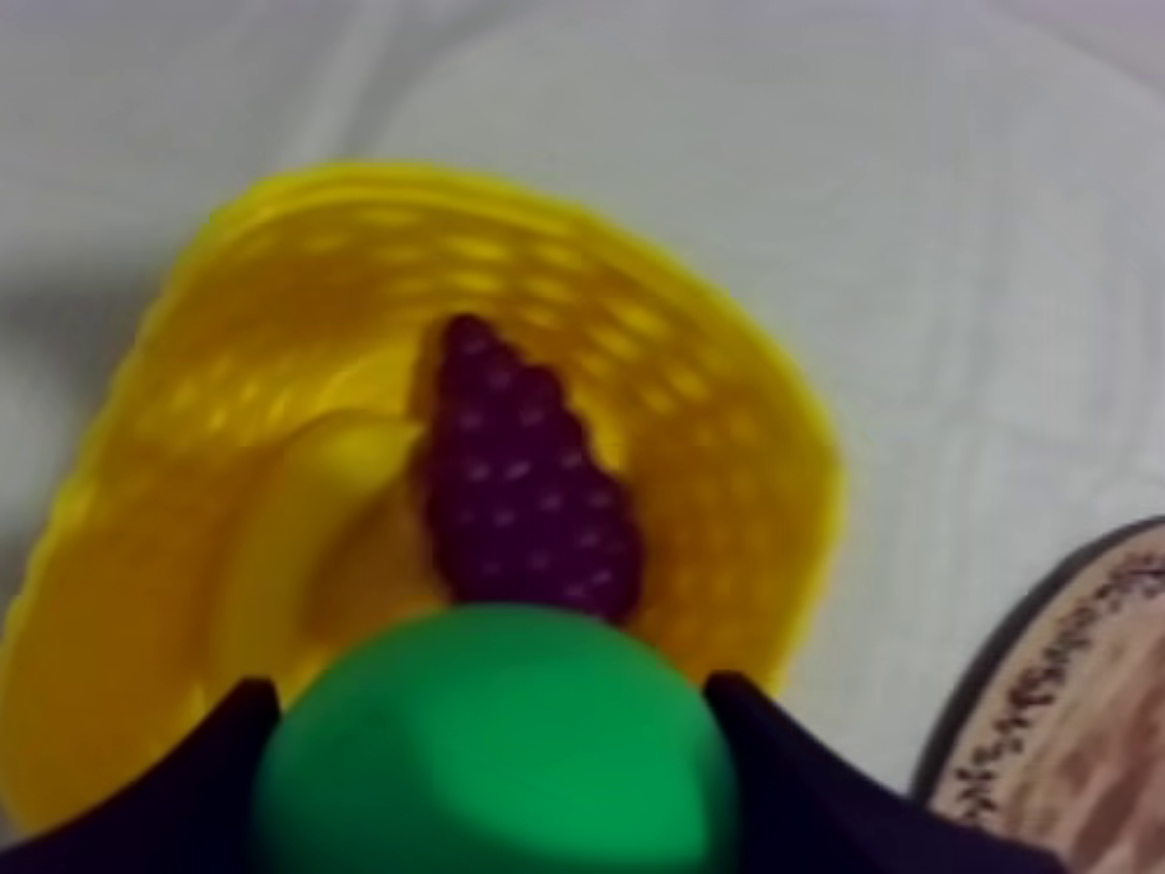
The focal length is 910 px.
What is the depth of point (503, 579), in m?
0.287
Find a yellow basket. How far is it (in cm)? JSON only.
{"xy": [745, 405], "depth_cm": 25.3}
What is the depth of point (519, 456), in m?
0.291
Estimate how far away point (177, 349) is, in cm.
24.3
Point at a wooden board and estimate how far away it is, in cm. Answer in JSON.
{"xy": [1108, 700], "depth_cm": 30.7}
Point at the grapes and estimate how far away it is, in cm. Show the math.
Position in the image: (526, 475)
Opposite edges: (418, 453), (616, 479)
Apparent size = sqrt((616 - 418)**2 + (479 - 453)**2) = 200 px
Physical size ~ 6.6 cm
Distance = focal length * physical size / apparent size = 910 * 6.6 / 200 = 30.0 cm
